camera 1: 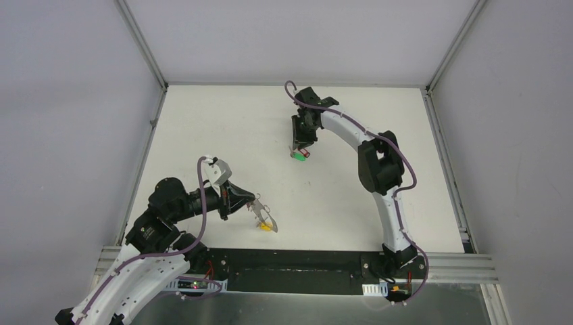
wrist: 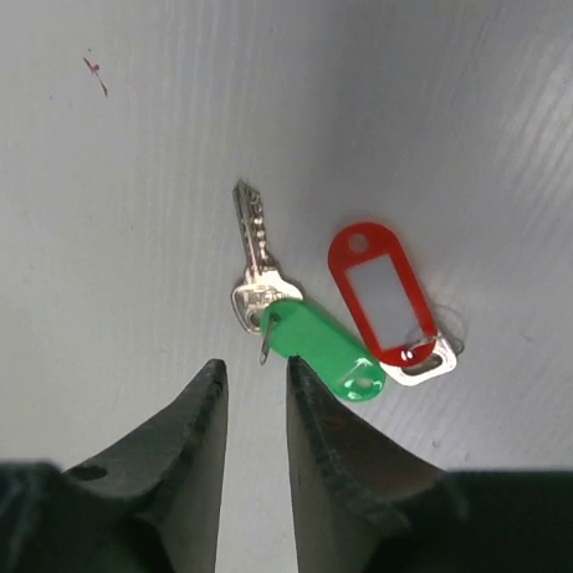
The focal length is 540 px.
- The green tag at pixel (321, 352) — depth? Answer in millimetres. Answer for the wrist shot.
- 182 millimeters
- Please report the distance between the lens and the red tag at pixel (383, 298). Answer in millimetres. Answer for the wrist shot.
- 164 millimeters
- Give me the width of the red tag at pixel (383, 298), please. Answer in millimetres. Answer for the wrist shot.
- 22 millimeters
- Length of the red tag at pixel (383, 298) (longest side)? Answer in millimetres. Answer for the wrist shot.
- 49 millimeters
